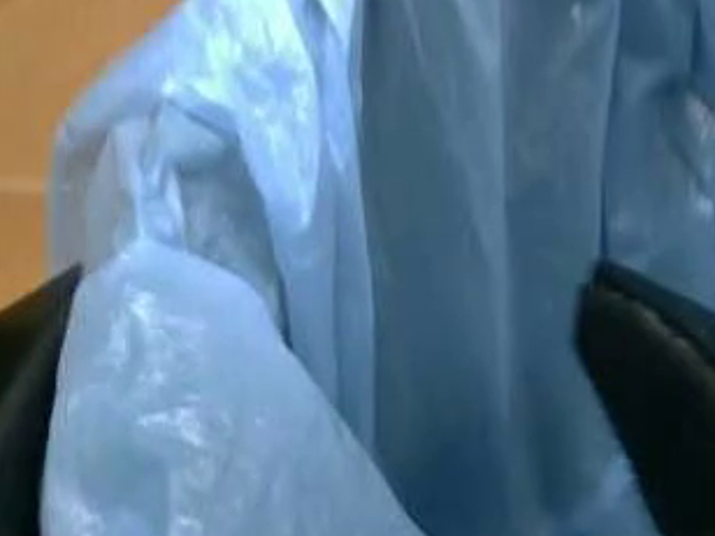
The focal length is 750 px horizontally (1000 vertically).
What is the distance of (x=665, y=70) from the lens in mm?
180

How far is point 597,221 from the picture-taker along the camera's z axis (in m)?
0.19

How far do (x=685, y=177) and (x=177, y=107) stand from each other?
0.431ft

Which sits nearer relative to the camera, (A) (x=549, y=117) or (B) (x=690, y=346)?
(B) (x=690, y=346)

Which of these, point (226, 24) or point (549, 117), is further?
point (549, 117)

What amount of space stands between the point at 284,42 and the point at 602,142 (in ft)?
0.31

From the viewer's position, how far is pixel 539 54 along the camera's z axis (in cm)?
16.9

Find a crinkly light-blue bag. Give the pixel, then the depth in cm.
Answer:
(525, 84), 17.2 cm

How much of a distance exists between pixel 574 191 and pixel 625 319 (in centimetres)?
7.0

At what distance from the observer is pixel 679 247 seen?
0.19m

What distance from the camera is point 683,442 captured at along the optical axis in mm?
107

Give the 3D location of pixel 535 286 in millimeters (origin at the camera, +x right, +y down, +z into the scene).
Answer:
(45, 4, 197)

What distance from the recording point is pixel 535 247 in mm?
190

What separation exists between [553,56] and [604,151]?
2.5cm

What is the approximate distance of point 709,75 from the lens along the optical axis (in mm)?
181

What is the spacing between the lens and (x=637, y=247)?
0.19 metres

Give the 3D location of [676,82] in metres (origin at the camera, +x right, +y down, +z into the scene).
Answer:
(0.074, -0.032, 0.182)
